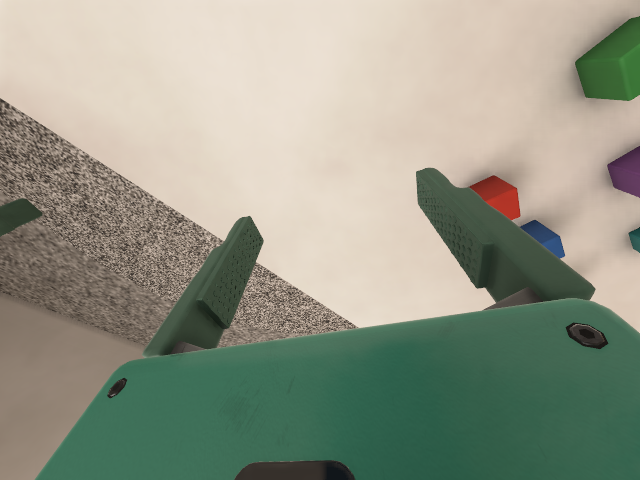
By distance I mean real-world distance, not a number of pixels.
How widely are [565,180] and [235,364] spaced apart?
1.067 ft

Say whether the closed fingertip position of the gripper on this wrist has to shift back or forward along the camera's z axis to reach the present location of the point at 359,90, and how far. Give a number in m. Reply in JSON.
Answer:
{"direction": "forward", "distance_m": 0.038}

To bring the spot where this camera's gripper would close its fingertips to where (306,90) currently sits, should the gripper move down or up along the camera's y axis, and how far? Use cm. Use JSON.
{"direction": "up", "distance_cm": 10.3}

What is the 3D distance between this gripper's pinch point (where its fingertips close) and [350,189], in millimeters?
97

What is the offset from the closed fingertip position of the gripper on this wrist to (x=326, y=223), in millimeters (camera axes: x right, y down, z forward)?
(0, 0, 113)

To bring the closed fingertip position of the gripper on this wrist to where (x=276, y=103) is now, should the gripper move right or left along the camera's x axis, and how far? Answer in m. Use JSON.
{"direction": "left", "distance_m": 0.044}

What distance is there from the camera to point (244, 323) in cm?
169.8

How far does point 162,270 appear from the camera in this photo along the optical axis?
54.77 inches

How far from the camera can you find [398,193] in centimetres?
23.4

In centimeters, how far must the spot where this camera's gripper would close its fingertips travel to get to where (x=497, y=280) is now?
9.3

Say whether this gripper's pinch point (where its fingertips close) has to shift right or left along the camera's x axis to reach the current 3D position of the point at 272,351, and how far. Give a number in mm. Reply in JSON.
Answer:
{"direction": "left", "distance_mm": 18}

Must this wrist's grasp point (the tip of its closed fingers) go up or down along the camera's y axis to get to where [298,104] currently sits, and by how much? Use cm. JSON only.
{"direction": "up", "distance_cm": 9.5}

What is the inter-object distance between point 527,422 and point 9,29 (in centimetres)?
34.0

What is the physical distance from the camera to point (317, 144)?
0.682ft

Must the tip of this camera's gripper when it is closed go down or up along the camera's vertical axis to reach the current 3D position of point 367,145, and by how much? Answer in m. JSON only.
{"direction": "up", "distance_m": 0.068}

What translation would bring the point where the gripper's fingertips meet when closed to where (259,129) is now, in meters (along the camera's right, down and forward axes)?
(-0.061, -0.080, 0.057)

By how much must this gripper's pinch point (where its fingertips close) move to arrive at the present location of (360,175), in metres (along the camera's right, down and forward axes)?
(0.033, -0.045, 0.079)

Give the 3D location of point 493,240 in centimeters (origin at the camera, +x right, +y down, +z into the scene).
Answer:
(5.5, 0.0, 7.2)

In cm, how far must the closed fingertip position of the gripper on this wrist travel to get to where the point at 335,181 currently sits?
9.3

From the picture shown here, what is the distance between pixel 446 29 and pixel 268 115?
0.145 meters
